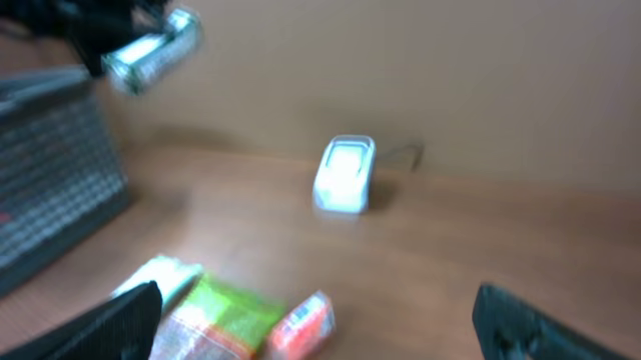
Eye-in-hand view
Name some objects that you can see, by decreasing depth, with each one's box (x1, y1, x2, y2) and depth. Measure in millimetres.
1. gray plastic basket: [0, 67, 129, 296]; 585 mm
2. white rectangular device: [312, 135, 376, 214]; 575 mm
3. green snack bag: [150, 275, 285, 360]; 411 mm
4. red snack packet: [268, 291, 336, 360]; 351 mm

